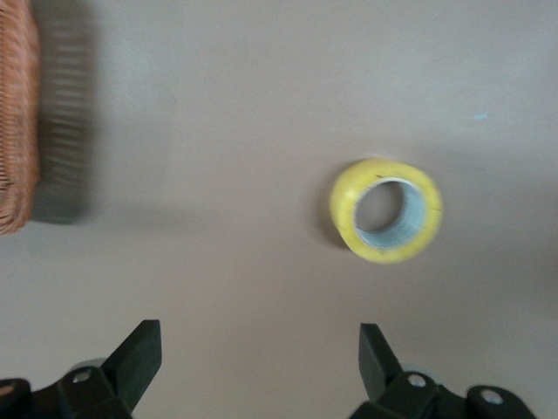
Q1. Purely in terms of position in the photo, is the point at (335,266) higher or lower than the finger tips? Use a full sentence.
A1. In the photo, the point at (335,266) appears higher than the finger tips.

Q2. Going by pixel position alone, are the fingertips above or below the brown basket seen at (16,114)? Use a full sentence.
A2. In the image, the fingertips are below the brown basket seen at (16,114).

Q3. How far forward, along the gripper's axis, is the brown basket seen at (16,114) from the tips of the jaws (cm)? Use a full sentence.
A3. The forward offset of the brown basket seen at (16,114) from the gripper's fingertips along the gripper's pointing direction is 14.0 cm.

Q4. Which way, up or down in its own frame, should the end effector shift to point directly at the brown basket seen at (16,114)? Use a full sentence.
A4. In the gripper frame, pointing straight at the brown basket seen at (16,114) requires the gripper to move up.

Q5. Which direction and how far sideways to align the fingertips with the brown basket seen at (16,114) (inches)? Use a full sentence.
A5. The lateral shift required before the jaws line up with the brown basket seen at (16,114) is 8.7 in to the left.

